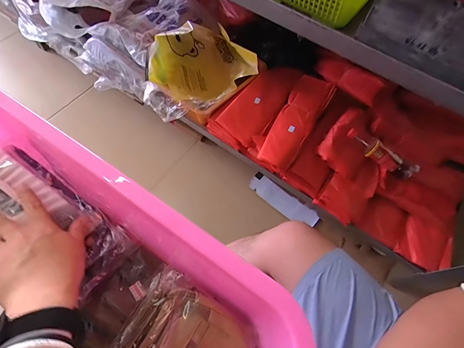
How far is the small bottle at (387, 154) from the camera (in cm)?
92.3
